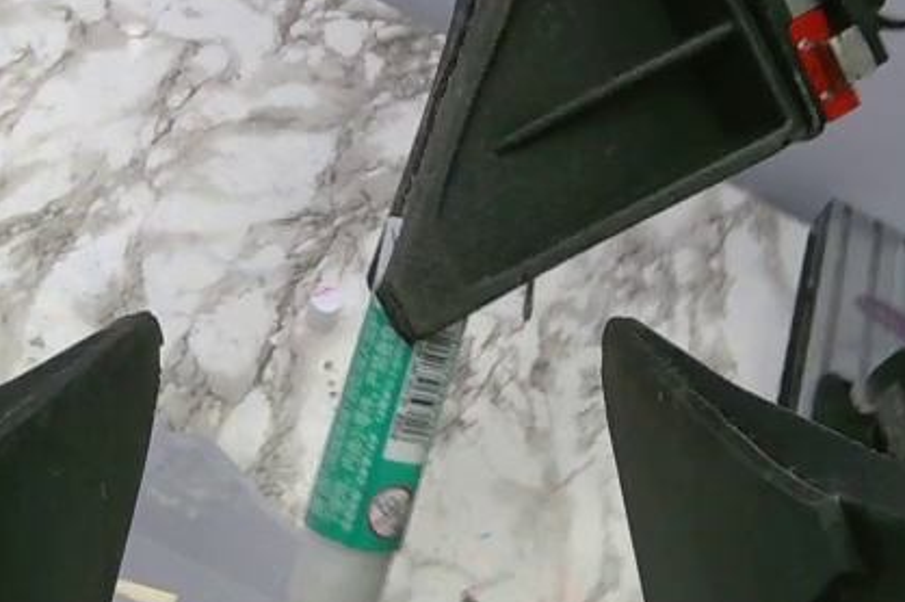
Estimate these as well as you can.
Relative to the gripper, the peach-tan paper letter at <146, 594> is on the left.
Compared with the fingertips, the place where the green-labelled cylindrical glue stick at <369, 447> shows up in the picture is lower.
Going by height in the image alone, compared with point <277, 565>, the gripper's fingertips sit higher.
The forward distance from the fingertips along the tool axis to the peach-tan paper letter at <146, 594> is 44 millimetres.
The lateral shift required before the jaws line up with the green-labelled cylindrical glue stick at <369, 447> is 2 millimetres left.
